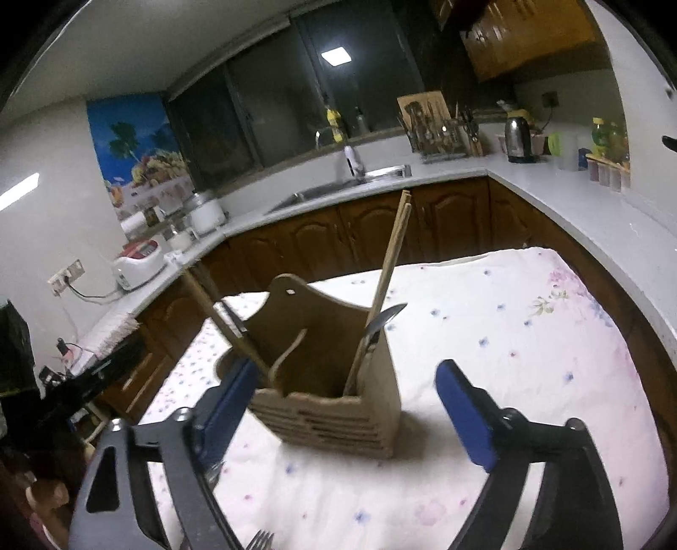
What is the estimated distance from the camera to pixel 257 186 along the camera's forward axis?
1.856 metres

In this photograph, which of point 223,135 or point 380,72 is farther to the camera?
point 223,135

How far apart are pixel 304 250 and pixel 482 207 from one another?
963 millimetres

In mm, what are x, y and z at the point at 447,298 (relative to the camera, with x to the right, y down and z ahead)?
(174, 15, 411)

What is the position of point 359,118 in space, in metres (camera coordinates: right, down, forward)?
(0.111, -1.211, 1.552)

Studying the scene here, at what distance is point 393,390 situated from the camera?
0.234 meters

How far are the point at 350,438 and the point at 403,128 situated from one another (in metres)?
1.760

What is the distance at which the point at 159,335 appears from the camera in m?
0.953

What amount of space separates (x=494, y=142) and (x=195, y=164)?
2.466 metres

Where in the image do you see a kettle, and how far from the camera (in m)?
(518, 135), 0.892 m

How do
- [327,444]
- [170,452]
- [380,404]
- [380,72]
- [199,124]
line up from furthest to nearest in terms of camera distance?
[199,124] > [380,72] > [327,444] > [380,404] > [170,452]

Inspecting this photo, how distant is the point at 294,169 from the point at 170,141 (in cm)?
127.8

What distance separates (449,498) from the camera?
0.169 m

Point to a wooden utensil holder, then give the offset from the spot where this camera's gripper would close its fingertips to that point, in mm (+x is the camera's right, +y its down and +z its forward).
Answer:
(330, 380), offset (-14, 54, 120)

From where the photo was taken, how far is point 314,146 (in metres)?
1.772

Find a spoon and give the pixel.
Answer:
[383,321]

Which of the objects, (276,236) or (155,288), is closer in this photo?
(155,288)

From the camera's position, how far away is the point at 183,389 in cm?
41.5

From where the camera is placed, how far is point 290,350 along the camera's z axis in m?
0.215

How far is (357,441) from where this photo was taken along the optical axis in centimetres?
22.3
